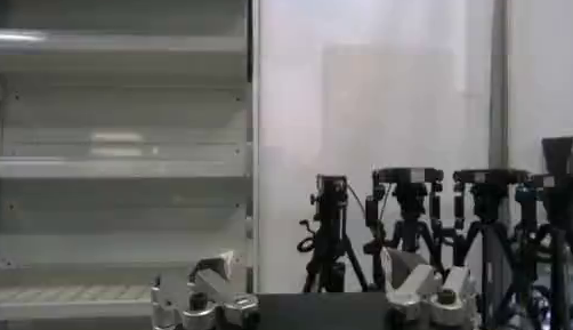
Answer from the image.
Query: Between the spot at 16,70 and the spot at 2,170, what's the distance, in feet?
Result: 1.5 feet
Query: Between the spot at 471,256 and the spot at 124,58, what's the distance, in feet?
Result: 4.9 feet
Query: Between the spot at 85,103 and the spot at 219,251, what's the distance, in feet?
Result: 2.4 feet
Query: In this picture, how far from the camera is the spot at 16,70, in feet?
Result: 4.3 feet
